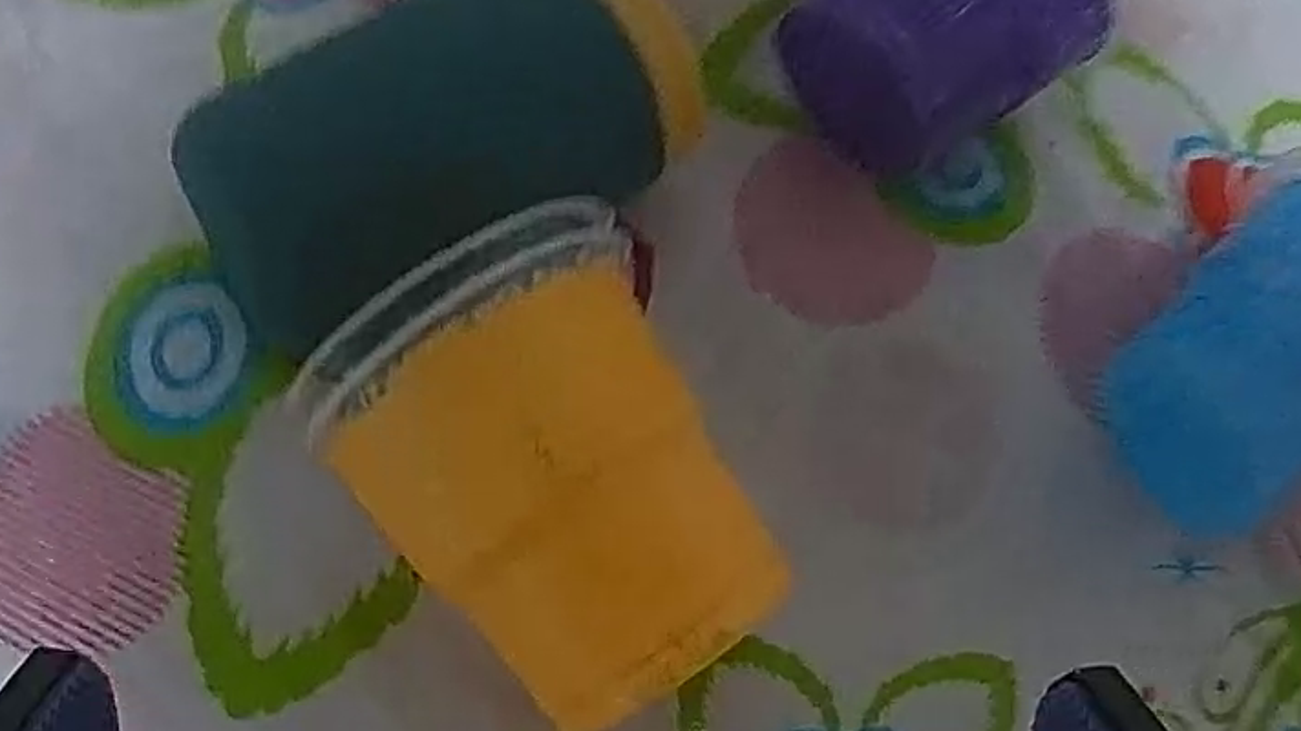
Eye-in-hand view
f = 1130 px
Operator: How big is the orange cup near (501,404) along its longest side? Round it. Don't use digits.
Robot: Eight centimetres
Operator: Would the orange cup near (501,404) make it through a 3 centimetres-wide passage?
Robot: No
